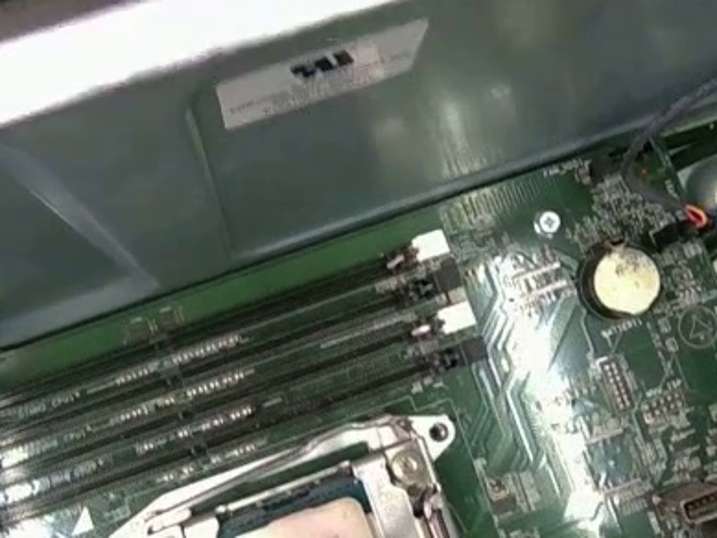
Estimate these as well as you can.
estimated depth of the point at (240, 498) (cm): 19.6
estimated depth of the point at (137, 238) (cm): 15.0
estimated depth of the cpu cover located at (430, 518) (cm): 19.8
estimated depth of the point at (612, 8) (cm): 12.6
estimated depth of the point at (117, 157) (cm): 10.6
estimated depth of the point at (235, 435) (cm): 20.0
